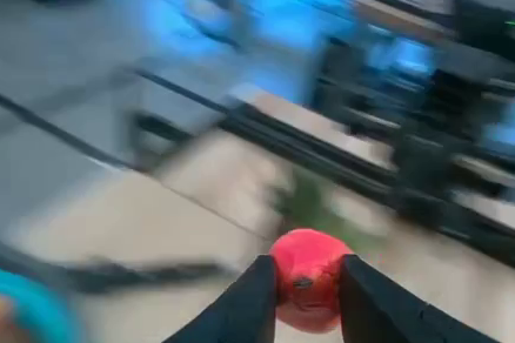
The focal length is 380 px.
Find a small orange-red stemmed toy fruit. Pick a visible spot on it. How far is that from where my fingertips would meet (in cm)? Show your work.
Where the fingertips would meet: pixel (311, 272), depth ≈ 11.0 cm
Small orange-red stemmed toy fruit: pixel (306, 253), depth ≈ 10.2 cm
Ahead = object depth − fingertip depth = 10.2 − 11.0 = -0.8 cm
Right of the fingertips ≈ -0.2 cm
Down from the fingertips ≈ -0.6 cm
Total distance = √(ahead² + right² + down²) = √((-0.8)² + (-0.2)² + (-0.6)²) = 1.0 cm
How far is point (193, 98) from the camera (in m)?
2.350
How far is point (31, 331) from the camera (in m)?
0.252
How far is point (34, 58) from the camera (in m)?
2.298
